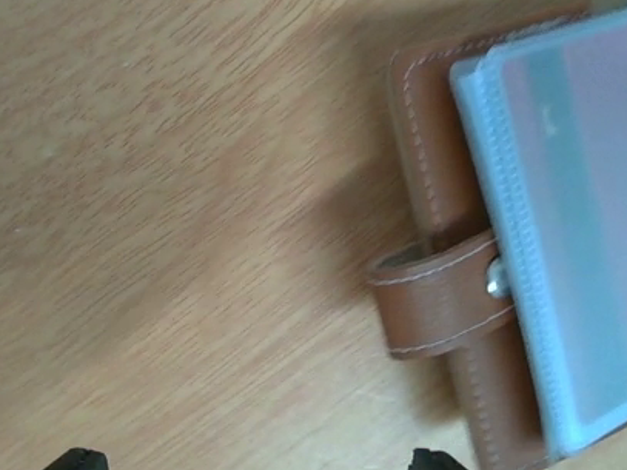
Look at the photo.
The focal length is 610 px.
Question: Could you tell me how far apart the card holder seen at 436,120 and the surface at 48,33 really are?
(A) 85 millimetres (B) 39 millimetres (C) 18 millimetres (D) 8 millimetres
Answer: (A)

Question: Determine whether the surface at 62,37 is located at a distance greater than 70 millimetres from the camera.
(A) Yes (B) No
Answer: (A)

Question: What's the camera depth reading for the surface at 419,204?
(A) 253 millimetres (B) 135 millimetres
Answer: (B)

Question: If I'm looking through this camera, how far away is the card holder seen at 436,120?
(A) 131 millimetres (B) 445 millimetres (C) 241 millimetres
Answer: (A)

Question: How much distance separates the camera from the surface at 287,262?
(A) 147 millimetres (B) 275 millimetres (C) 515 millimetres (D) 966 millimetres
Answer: (A)

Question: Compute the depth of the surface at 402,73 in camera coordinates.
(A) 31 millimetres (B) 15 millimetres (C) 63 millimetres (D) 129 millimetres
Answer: (D)

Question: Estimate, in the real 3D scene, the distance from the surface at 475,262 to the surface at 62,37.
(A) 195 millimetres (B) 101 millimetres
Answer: (B)

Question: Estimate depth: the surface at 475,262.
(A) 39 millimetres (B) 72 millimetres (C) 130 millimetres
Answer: (C)

